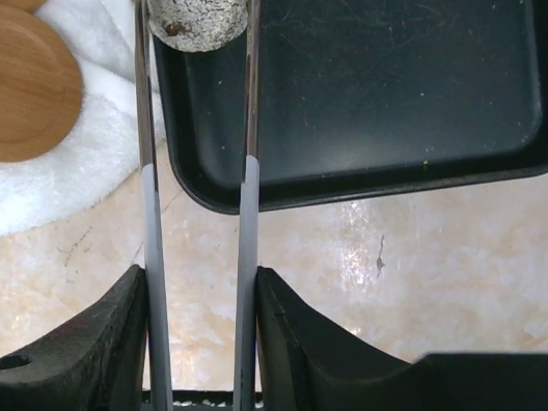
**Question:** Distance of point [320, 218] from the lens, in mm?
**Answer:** 290 mm

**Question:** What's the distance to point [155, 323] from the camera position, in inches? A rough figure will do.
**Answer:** 5 in

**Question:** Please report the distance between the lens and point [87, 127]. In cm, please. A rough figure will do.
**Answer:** 26 cm

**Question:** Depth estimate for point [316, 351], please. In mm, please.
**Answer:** 81 mm

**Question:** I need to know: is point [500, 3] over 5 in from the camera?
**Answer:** yes

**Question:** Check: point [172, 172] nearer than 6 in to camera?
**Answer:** no

